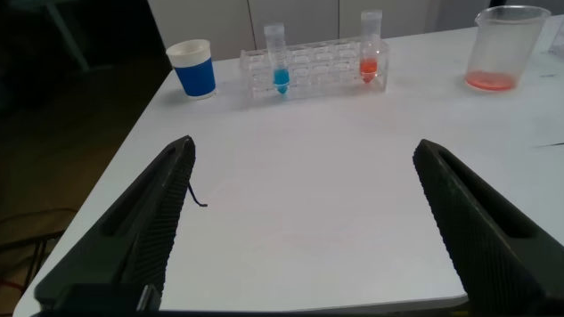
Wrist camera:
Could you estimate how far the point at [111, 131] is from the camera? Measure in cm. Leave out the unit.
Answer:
205
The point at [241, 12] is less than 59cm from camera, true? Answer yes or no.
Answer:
No
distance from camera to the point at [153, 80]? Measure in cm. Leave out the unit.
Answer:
262
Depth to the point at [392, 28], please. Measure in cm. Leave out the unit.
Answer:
118
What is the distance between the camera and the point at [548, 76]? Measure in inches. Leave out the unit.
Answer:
18
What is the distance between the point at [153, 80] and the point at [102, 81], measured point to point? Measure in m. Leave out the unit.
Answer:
0.59
